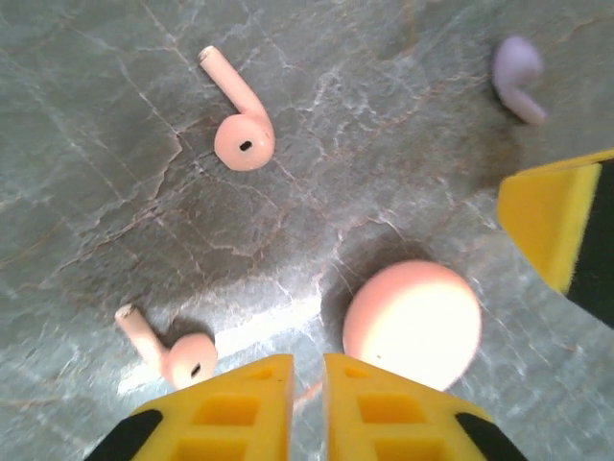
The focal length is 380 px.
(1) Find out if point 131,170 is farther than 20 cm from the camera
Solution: no
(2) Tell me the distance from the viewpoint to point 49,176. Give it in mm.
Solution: 96 mm from the camera.
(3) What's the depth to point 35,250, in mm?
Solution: The camera is 99 mm from point 35,250.
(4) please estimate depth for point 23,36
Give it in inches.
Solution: 3.5 in.
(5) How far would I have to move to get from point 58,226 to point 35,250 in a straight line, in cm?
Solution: Looks like 0.9 cm.
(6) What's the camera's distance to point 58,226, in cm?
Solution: That's 10.0 cm.
